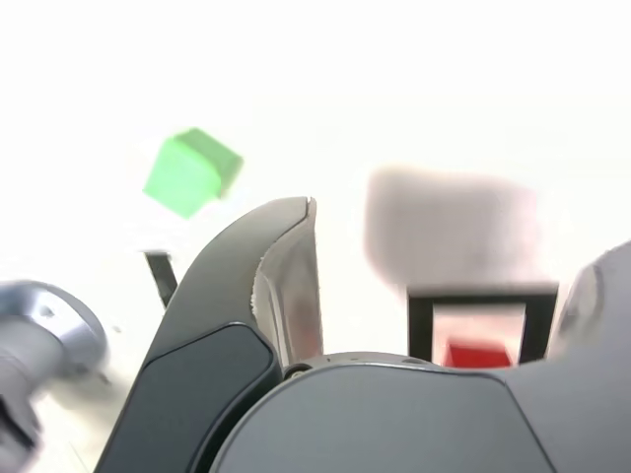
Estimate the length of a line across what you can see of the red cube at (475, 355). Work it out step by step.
Physical size ≈ 4.5 cm
Endpoints: (447, 354), (509, 358)
Apparent size = √((509 - 447)² + (358 - 354)²) = 62 px
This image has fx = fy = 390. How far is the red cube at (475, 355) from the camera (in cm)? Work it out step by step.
Distance from the camera = focal length · physical size / apparent size = 390 · 4.5 / 62 = 28.3 cm
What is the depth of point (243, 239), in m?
0.096
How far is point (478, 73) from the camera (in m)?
0.204
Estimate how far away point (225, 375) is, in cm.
6.5
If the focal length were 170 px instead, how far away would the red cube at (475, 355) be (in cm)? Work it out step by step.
Distance from the camera = focal length · physical size / apparent size = 170 · 4.5 / 62 = 12.3 cm
